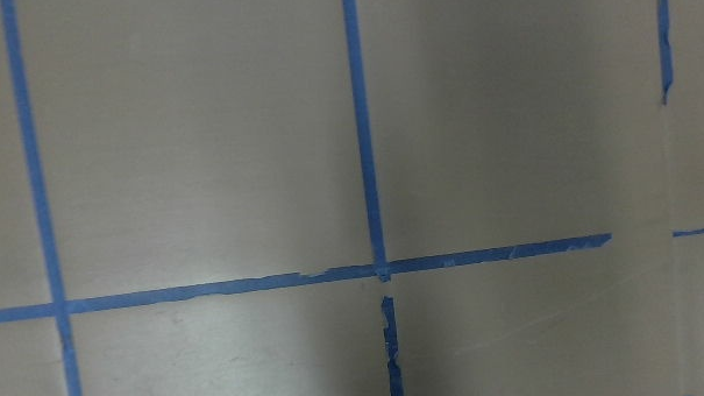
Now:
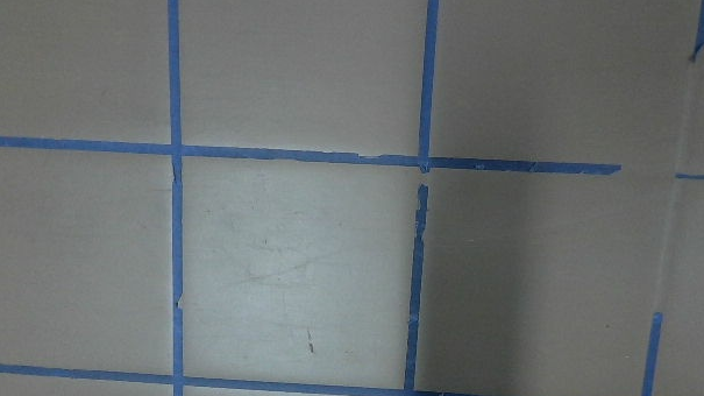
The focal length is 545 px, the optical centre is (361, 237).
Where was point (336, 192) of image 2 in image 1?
[280, 325]
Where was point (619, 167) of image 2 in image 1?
[609, 235]
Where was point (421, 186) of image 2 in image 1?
[384, 299]
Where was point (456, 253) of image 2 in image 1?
[441, 372]
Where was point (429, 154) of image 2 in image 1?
[387, 258]
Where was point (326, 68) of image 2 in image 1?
[242, 176]
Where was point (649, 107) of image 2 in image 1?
[629, 162]
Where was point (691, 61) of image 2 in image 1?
[662, 104]
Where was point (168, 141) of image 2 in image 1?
[46, 299]
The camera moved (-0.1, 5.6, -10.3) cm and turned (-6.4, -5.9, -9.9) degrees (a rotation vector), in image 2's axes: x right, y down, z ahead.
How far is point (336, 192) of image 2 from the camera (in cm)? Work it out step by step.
Same point in image 1: (280, 325)
Lens distortion: small
Without the rotation = (280, 325) rotated by (6.4, 5.9, 9.9) degrees = (329, 253)
Disparity in y = 253 - 192 = 61 px
Pixels from centre = 253 - 237 = 16 px
Depth = (focal length * move down - pixels from centre * move ahead) / disparity = (545 * 5.6 - 16 * (-10.3)) / 61 = (3052 - (-164.8)) / 61 = 3216.8 / 61 = 52.7 cm
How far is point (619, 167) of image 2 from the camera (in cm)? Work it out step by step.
Same point in image 1: (609, 235)
Lens distortion: small
Without the rotation = (609, 235) rotated by (6.4, 5.9, 9.9) degrees = (683, 223)
Disparity in x = 683 - 619 = 64 px
Pixels from centre = 683 - 361 = 322 px
Depth = (focal length * move right - pixels from centre * move ahead) / disparity = (545 * (-0.1) - 322 * (-10.3)) / 64 = (-54.5 - (-3316.6)) / 64 = 3262.1 / 64 = 51.0 cm
